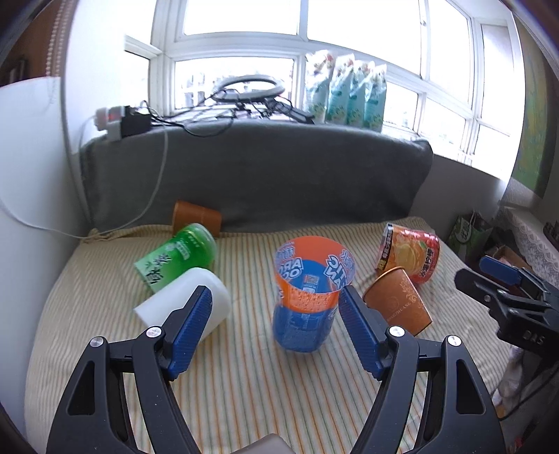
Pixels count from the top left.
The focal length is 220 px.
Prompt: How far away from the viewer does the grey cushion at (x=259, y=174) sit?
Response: 39.2 centimeters

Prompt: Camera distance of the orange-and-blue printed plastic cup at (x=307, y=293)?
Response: 14.5 centimeters

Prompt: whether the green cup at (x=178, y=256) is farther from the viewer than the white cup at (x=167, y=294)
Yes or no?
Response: yes

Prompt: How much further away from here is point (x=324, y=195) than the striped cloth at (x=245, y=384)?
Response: 26.7 centimeters

